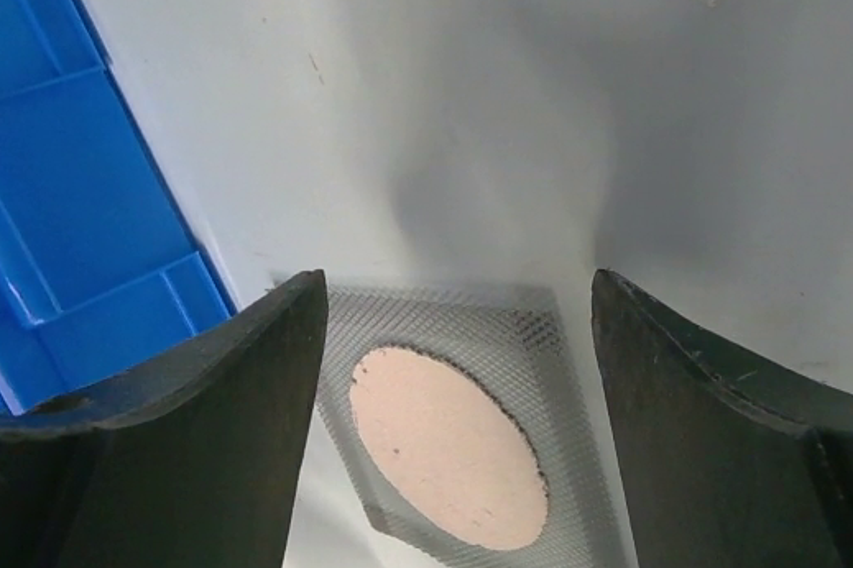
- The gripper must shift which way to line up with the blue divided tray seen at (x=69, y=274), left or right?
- left
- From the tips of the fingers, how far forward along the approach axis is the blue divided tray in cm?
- 4.3 cm
